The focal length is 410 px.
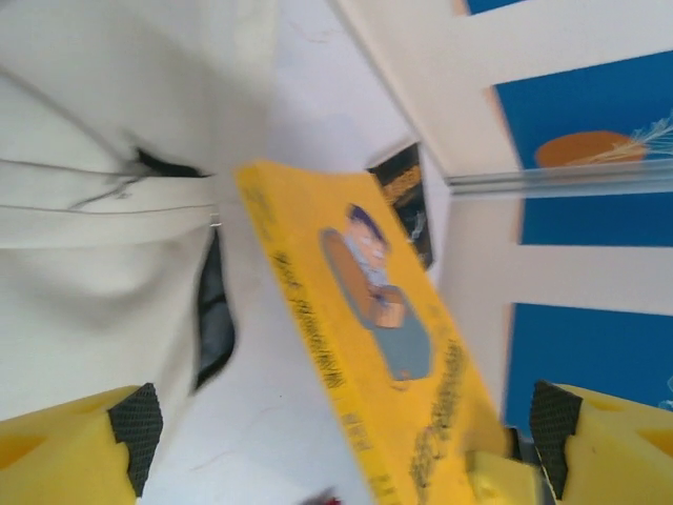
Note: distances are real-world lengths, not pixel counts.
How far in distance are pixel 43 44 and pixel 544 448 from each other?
0.265 m

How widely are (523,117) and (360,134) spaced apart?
29.0 cm

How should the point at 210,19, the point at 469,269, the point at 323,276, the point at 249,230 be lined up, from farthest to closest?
the point at 469,269 → the point at 249,230 → the point at 210,19 → the point at 323,276

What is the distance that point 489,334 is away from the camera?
2.445 feet

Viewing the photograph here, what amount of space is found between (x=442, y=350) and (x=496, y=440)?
77 mm

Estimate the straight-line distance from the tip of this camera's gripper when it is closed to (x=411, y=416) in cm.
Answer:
11.3

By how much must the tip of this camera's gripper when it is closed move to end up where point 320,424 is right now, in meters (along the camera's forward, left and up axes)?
(0.373, 0.021, -0.163)

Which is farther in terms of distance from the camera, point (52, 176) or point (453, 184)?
point (453, 184)

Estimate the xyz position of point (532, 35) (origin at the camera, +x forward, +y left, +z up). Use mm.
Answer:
(494, -236, 259)

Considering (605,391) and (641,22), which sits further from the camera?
(605,391)

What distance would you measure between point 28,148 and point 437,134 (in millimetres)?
640

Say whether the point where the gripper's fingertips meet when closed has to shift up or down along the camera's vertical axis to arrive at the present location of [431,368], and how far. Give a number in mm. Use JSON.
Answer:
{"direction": "down", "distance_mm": 32}

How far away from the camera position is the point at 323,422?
1.550 ft

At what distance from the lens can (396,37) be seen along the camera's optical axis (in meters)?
0.536

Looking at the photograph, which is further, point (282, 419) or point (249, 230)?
point (282, 419)

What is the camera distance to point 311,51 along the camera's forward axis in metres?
0.439

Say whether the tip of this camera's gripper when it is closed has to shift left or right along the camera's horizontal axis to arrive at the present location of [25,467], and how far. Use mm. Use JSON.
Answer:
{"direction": "left", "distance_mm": 47}

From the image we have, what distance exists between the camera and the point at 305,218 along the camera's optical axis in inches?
7.67

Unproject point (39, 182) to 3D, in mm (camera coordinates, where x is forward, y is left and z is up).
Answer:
(190, 138, 31)

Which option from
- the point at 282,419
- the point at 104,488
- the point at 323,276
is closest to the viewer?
the point at 104,488

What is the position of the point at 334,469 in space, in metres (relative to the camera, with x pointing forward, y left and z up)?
(0.493, 0.003, -0.264)

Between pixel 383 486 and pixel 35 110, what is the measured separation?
22.9 centimetres

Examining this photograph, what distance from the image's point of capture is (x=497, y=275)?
0.775m

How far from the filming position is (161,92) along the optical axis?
0.251 m

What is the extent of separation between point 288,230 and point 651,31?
1.720 feet

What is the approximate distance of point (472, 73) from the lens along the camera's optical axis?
1.873 ft

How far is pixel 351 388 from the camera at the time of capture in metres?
0.166
